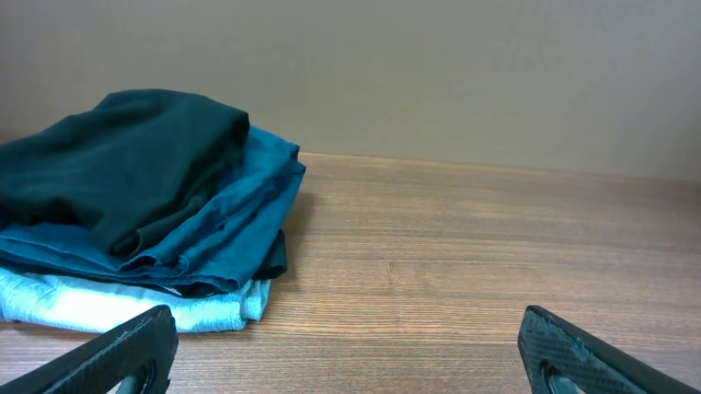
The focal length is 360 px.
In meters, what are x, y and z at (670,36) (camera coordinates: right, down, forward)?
(0.485, -0.245, 0.536)

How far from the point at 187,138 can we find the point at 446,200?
0.35 metres

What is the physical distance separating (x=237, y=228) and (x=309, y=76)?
1.067ft

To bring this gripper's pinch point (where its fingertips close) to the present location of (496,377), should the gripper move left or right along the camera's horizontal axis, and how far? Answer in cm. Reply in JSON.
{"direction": "right", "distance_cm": 11.5}

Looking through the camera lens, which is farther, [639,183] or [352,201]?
[639,183]

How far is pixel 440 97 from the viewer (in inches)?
22.71

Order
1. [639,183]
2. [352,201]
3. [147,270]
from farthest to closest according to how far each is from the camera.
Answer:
[639,183]
[352,201]
[147,270]

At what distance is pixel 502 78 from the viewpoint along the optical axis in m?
0.56

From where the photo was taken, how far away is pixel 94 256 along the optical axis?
0.880ft

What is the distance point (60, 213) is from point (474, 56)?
54.8 cm

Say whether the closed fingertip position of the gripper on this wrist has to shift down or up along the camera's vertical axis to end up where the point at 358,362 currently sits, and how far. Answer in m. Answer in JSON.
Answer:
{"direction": "down", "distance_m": 0.095}

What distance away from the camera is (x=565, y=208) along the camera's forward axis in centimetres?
53.3

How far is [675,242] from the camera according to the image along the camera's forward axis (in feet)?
1.58

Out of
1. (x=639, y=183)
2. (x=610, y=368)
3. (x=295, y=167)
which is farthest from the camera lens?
(x=639, y=183)

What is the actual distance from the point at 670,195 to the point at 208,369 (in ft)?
2.52

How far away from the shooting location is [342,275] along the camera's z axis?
0.36 metres

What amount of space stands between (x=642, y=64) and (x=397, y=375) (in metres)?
0.62

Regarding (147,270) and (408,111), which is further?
(408,111)

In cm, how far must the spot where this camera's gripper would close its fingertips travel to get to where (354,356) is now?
20.8

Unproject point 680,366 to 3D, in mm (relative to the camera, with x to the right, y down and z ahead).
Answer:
(285, 146, 306)

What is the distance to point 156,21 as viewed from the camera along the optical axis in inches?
19.90

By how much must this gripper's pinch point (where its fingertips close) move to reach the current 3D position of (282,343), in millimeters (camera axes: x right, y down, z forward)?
(-55, 83, 190)

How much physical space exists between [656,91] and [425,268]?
0.53 metres

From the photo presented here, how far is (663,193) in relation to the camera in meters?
0.62

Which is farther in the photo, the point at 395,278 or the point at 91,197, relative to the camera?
the point at 395,278

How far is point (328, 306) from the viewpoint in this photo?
0.32 m

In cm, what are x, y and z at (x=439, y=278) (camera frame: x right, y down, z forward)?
(9.2, 8.4, 37.1)
